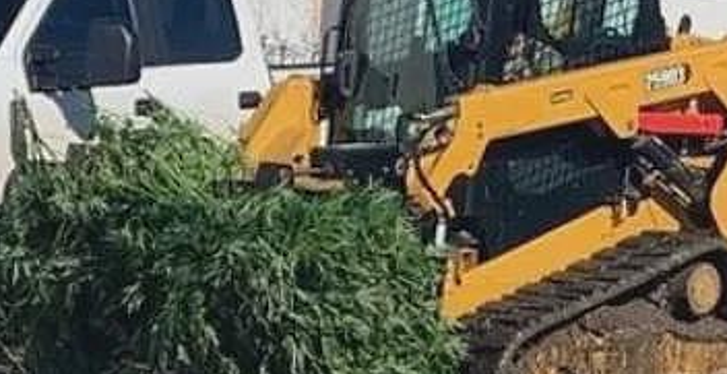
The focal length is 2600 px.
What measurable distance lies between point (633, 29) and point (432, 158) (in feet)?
5.66

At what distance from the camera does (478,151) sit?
1157 centimetres

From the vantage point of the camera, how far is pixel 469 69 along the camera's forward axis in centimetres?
1190

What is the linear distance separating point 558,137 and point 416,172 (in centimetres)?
102

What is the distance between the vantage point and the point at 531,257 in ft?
39.0

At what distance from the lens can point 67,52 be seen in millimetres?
13507

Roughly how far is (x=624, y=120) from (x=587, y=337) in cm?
117

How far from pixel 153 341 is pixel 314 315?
29.8 inches

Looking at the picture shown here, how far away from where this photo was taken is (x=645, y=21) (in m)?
12.7

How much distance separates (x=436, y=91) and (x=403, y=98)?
0.24 metres

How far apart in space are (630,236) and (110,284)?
2693 mm

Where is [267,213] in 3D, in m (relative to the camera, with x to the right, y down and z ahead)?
(-0.40, 0.11, 10.70)

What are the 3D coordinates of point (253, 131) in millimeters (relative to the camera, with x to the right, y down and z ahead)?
(-527, -266, 12382)

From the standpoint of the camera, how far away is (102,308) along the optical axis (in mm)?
11269

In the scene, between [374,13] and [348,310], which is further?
[374,13]

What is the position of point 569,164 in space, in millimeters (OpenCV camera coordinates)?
(965, -107, 12260)

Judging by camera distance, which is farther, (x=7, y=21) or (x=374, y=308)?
(x=7, y=21)

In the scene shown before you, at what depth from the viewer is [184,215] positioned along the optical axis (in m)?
10.9

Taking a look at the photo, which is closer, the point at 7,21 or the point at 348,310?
the point at 348,310

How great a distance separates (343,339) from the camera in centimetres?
1062

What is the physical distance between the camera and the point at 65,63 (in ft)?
44.2
